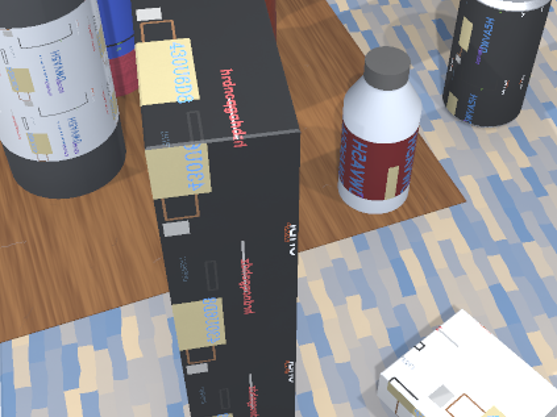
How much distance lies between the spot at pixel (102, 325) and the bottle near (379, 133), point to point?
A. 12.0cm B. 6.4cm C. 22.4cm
C.
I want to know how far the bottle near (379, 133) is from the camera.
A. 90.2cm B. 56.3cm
B.
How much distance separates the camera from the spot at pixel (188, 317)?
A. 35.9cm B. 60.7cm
A.
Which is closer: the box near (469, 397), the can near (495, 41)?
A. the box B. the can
A.
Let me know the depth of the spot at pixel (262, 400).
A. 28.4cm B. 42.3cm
B.
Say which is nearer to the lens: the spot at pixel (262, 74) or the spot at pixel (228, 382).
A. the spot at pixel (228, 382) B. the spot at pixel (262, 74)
B.
